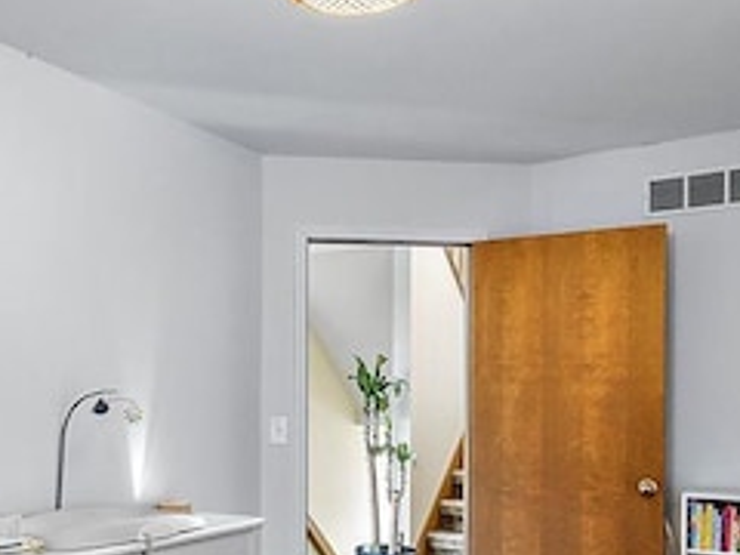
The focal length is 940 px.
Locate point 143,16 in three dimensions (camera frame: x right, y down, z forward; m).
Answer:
(-0.68, -0.77, 2.83)

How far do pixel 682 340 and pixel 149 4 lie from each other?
2797mm

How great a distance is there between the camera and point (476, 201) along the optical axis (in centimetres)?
469

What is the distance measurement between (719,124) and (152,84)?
2.35 metres

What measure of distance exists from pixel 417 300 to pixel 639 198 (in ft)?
6.94

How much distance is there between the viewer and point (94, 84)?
11.0 feet

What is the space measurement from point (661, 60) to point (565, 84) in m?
0.32

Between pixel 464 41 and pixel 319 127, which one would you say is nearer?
pixel 464 41

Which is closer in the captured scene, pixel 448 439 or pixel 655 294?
pixel 655 294

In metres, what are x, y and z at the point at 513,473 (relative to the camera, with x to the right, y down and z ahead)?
(0.63, 0.91, 4.39)

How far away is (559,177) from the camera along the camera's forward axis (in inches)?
187

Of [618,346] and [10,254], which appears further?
[618,346]

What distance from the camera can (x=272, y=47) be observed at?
3.12 metres

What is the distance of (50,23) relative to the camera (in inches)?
111

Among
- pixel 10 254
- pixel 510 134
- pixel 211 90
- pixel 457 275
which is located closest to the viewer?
pixel 10 254

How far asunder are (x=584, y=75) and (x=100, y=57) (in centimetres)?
167

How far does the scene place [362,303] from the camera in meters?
6.56

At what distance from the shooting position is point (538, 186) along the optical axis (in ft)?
15.7

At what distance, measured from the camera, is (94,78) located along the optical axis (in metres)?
3.31

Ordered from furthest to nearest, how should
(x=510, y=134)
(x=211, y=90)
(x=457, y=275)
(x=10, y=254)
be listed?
(x=457, y=275), (x=510, y=134), (x=211, y=90), (x=10, y=254)

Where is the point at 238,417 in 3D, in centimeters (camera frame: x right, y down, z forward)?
(-58, 62, 406)

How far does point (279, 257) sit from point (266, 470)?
0.98 m

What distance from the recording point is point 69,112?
127 inches
